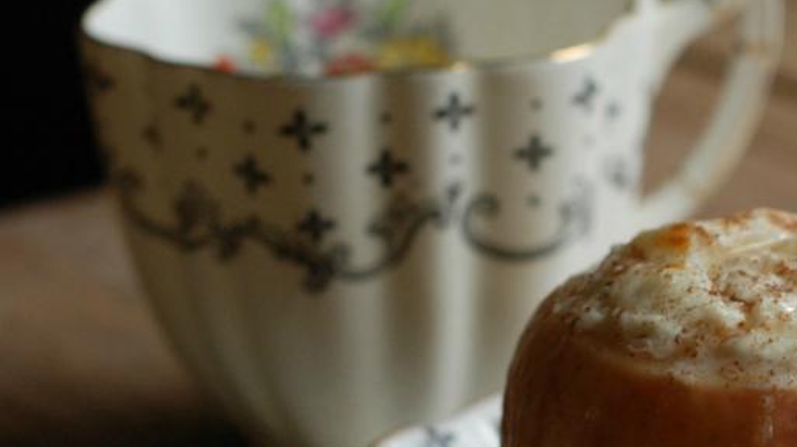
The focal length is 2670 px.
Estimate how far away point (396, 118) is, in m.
0.37
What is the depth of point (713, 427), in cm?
29.3
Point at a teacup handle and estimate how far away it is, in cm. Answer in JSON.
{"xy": [741, 72], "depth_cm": 41.1}
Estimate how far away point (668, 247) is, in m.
0.31
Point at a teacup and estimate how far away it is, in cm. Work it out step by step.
Pixel: (393, 152)
Endpoints: (132, 246), (779, 22)
Size in pixels = sqrt((779 - 132)**2 + (246 - 22)**2) = 685 px
Real size ~ 9.8 cm
Distance = focal length * real size / size in pixels = 2670 * 9.8 / 685 = 38.2 cm
